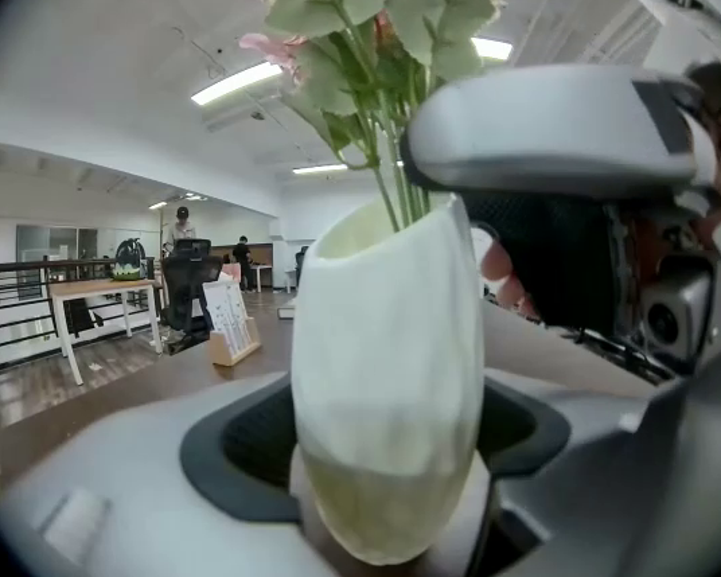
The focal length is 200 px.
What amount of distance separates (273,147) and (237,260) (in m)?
2.933

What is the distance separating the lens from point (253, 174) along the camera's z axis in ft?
13.188

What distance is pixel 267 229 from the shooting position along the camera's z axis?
5115mm

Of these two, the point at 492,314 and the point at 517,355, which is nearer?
the point at 517,355

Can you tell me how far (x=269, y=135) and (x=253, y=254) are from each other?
124.13 inches

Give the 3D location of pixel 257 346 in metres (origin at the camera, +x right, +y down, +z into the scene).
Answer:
(-0.214, 0.122, 0.399)

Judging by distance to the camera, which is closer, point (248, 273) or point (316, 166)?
point (316, 166)

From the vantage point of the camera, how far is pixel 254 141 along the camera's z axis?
3.361 metres

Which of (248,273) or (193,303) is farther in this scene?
(248,273)

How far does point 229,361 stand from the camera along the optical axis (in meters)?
0.319

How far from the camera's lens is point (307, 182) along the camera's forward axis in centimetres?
492.7

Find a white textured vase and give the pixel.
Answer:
(386, 385)

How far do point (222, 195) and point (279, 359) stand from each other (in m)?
4.340

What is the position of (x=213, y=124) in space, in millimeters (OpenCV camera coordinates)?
(-2672, -2789, 2505)

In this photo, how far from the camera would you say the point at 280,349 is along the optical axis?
1.318 feet

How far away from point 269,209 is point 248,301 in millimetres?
2398

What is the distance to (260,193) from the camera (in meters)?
4.356

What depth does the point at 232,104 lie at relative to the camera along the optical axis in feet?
7.161
